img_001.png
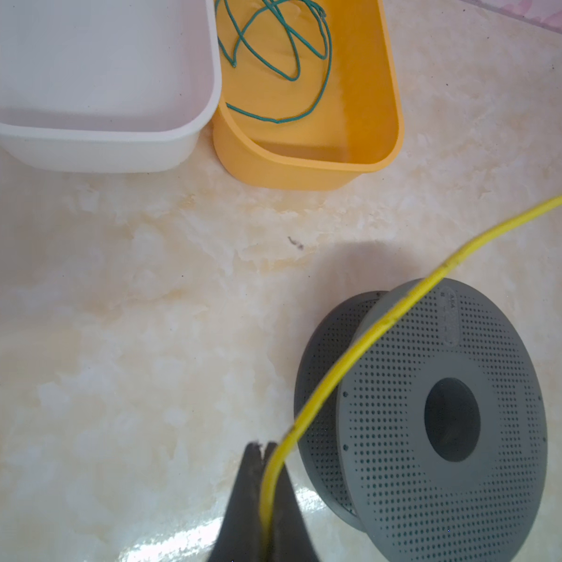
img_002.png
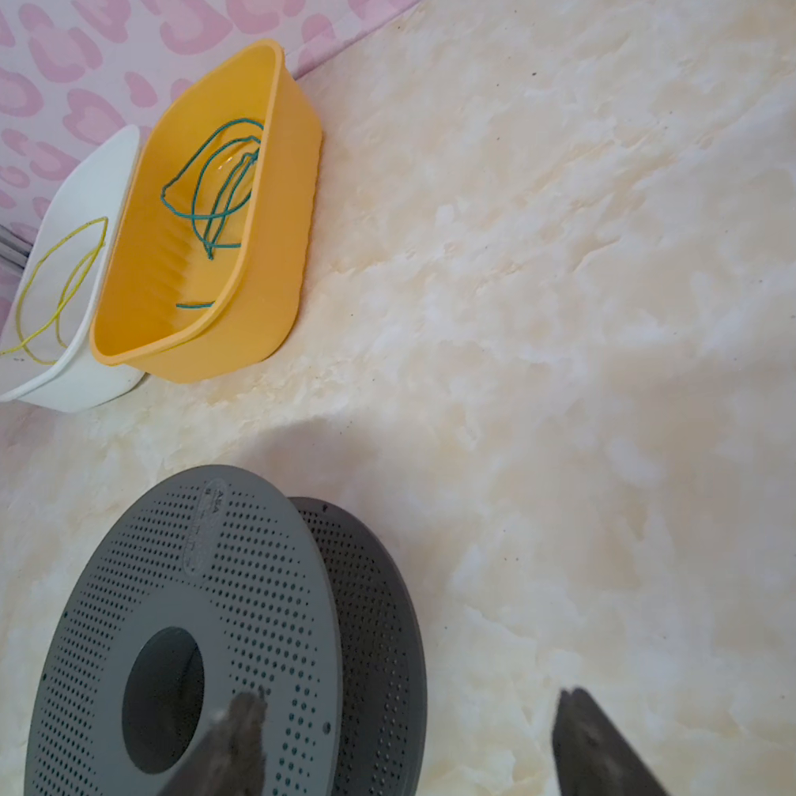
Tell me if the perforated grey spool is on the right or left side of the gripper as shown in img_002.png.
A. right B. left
B. left
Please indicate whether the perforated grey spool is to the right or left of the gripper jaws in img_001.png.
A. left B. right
B. right
